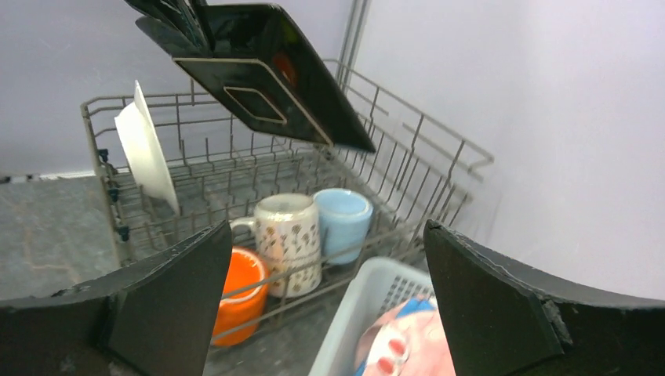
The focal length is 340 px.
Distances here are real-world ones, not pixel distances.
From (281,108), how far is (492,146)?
1.198 ft

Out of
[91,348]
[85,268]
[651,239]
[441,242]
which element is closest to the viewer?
[91,348]

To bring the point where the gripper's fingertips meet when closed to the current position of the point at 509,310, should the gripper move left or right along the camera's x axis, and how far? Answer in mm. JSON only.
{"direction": "right", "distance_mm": 43}

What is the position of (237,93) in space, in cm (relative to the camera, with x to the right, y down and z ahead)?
(-9.8, -10.0, 35.3)

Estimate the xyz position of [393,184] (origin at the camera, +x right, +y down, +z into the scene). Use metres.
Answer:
(0.127, -0.010, 0.689)

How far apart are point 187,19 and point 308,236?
273 mm

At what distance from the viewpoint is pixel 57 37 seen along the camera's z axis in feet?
1.819

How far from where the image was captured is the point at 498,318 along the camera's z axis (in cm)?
8.4

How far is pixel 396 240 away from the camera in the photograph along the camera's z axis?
65.1 centimetres

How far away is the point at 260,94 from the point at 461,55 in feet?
1.273

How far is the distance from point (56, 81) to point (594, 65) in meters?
0.821

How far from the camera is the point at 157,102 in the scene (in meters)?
0.679

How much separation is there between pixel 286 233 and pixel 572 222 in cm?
38.0

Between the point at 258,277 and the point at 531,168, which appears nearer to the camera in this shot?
the point at 258,277

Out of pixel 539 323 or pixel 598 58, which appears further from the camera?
pixel 598 58

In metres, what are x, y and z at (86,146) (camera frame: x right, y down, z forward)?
(-0.489, -0.087, 0.673)

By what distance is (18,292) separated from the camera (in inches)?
17.33

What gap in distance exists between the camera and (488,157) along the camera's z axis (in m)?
0.535

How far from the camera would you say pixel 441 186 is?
0.596 metres

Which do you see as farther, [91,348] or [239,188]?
[239,188]

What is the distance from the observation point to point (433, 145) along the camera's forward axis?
1.922ft

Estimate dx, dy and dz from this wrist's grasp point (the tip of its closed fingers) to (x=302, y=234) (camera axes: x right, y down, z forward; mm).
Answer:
(-35, 41, 282)

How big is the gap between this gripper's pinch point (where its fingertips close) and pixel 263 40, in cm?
17.9

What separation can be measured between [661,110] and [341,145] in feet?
1.135

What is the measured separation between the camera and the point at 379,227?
0.660 metres

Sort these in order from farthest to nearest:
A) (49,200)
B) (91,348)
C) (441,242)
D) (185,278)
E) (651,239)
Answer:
(49,200) → (651,239) → (441,242) → (185,278) → (91,348)

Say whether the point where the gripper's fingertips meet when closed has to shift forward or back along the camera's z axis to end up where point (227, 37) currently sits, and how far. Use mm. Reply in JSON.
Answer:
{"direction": "forward", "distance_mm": 132}
